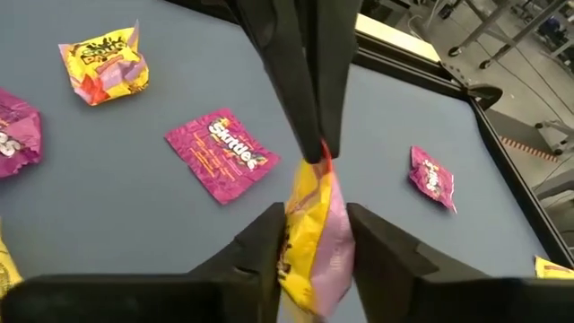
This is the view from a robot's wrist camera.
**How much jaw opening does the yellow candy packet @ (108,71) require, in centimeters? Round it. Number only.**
6

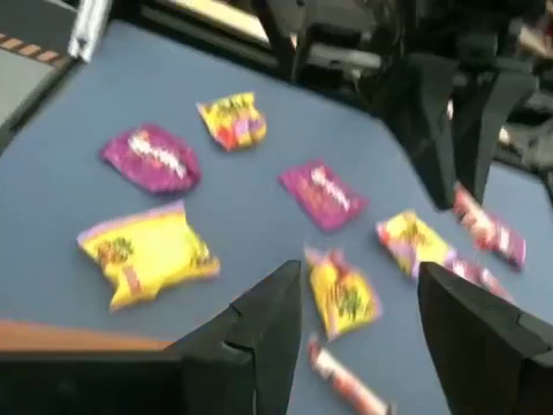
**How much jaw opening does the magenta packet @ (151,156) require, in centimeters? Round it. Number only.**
8

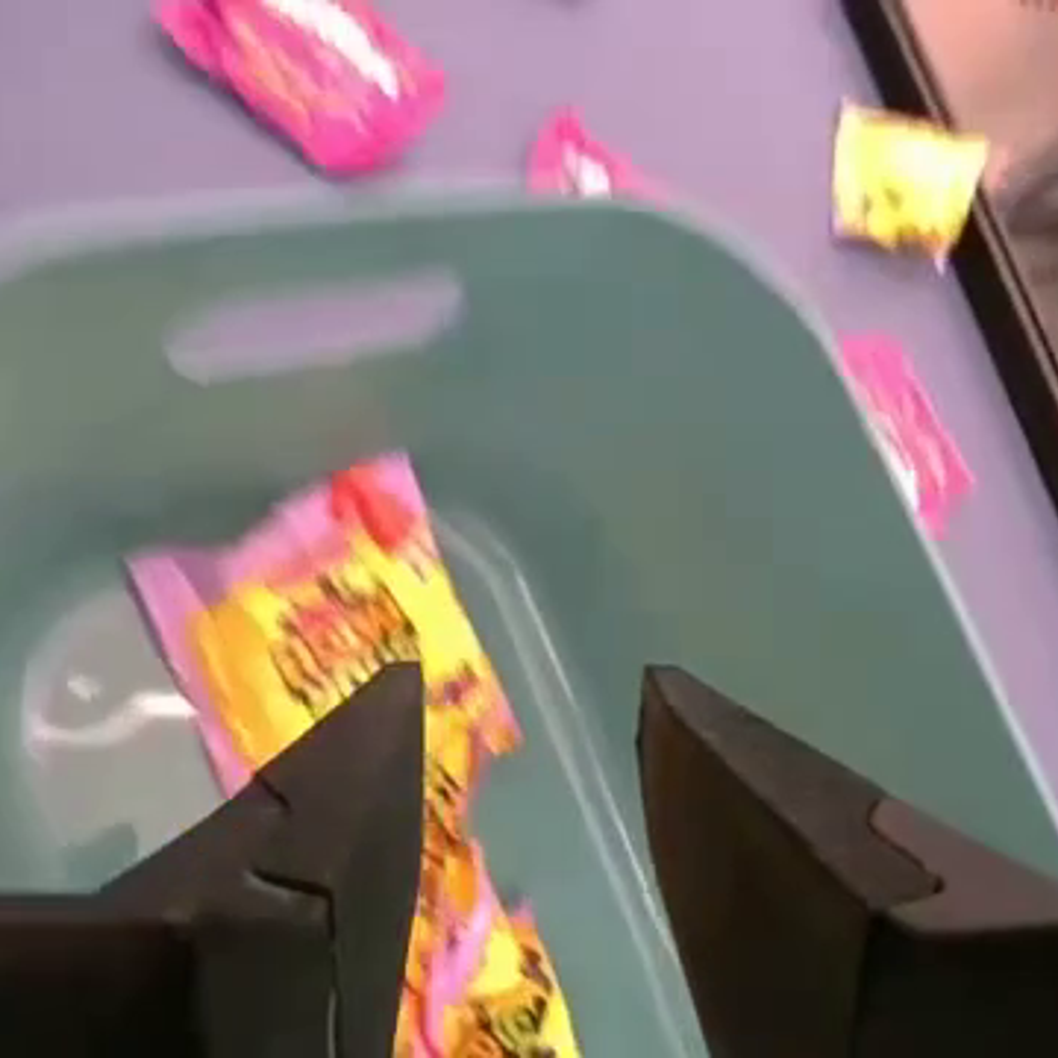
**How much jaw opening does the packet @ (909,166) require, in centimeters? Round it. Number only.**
6

